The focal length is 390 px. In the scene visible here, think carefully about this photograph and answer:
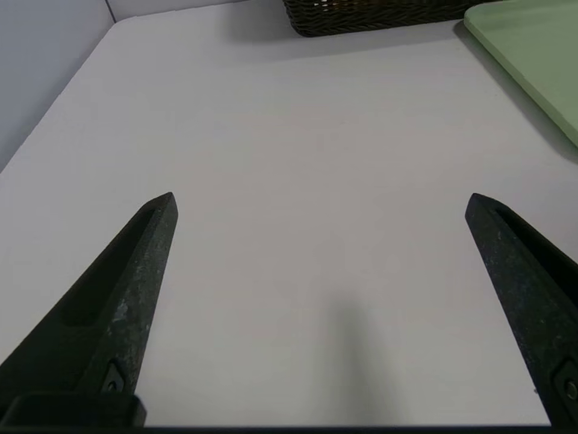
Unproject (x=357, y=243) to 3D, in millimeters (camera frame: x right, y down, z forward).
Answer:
(40, 15, 226)

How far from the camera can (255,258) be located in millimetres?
228

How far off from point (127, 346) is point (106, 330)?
0.033 ft

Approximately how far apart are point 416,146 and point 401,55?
0.469 feet

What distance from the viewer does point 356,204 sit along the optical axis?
0.248m

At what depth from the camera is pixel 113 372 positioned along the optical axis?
0.241 ft

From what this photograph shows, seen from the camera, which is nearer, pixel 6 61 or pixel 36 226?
pixel 36 226

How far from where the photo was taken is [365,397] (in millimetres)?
168

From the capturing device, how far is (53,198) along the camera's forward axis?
0.953ft

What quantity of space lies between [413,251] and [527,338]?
12.8 centimetres

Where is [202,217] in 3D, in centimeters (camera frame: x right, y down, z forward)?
(-5.7, 0.1, 25.6)

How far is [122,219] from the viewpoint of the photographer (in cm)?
26.5

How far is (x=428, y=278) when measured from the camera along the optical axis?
204mm

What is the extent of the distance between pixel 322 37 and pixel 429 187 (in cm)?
25.7

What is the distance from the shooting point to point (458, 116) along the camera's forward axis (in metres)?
0.298

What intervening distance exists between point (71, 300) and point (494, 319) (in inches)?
7.11

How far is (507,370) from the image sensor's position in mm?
169

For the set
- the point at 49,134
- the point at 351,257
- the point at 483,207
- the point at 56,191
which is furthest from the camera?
the point at 49,134

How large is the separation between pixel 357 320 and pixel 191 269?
0.100 meters

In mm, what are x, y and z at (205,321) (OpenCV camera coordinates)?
(-44, 55, 204)

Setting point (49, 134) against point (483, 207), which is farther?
point (49, 134)

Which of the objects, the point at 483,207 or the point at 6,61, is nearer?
the point at 483,207

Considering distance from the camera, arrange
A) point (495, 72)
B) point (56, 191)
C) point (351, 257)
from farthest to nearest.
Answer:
1. point (495, 72)
2. point (56, 191)
3. point (351, 257)
